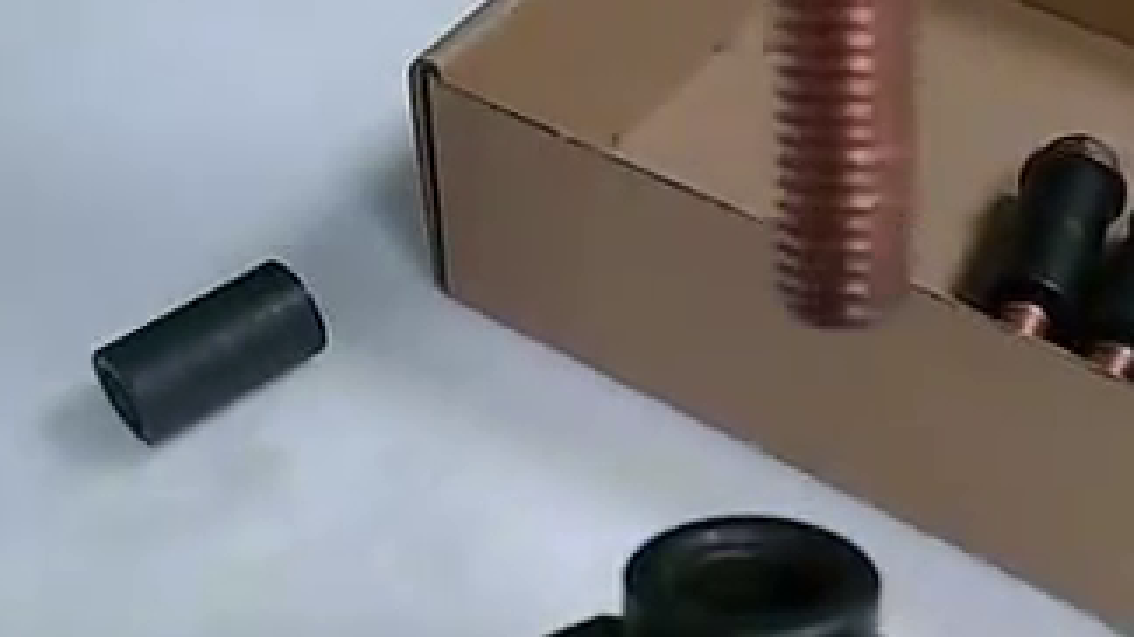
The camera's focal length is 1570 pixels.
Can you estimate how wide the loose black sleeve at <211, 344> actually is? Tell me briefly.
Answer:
Close to 18 millimeters.
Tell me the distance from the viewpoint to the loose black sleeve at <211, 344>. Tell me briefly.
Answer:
Approximately 264 millimeters.
